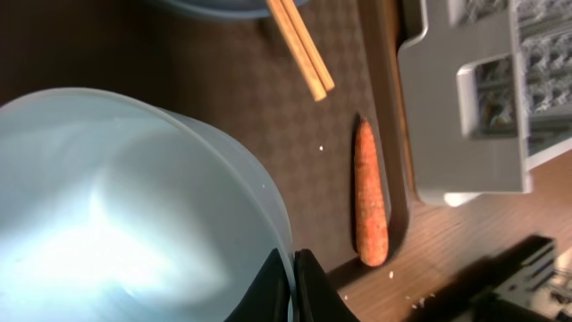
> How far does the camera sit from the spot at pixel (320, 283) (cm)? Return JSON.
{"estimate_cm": 6.8}
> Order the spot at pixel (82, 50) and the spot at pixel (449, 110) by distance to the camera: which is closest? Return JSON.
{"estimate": "spot at pixel (82, 50)"}
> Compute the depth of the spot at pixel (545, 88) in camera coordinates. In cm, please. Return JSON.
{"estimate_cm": 39.7}
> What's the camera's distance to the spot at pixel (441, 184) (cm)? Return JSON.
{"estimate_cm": 28.4}
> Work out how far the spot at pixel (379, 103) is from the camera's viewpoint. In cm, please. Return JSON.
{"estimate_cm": 27.4}
